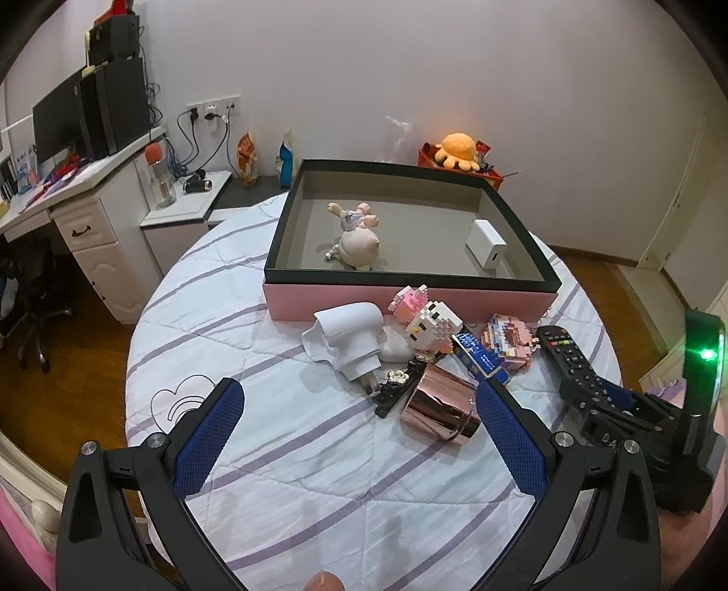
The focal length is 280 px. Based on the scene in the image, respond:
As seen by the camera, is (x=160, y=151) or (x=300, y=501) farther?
(x=160, y=151)

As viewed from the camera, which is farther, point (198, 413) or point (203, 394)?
point (203, 394)

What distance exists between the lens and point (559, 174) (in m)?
1.16

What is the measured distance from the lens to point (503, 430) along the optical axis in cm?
8.0

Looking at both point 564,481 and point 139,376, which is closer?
point 564,481

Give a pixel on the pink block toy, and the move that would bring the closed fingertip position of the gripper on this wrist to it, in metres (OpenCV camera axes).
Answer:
(510,337), offset (0.142, 0.000, 0.100)

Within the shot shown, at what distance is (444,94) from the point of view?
89.5cm

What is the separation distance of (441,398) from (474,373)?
0.225ft

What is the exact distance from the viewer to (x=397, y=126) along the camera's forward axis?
89.4 centimetres

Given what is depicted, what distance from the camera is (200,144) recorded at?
3.110 ft

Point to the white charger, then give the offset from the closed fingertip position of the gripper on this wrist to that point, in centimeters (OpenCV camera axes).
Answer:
(487, 248), offset (15.0, -9.3, 16.5)

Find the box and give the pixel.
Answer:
(341, 300)

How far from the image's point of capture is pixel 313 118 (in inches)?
37.65

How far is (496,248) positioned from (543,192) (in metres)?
1.44

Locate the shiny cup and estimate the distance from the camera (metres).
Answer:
(439,409), 0.167 metres

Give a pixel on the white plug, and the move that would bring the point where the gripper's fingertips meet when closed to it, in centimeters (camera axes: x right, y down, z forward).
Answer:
[348,339], offset (-0.6, -0.7, 6.3)

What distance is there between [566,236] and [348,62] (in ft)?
5.63

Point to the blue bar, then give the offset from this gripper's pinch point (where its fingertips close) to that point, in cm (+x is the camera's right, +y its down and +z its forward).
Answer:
(478, 359), offset (10.3, 1.7, 8.9)

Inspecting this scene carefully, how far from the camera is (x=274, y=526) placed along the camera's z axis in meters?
0.13

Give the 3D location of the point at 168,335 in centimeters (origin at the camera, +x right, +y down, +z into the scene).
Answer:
(-17.6, 3.4, 21.7)

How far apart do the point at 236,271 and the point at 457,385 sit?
24.0 centimetres

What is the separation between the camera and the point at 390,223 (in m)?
0.35

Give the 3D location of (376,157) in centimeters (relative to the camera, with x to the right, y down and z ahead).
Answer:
(8.3, -61.2, 110.1)
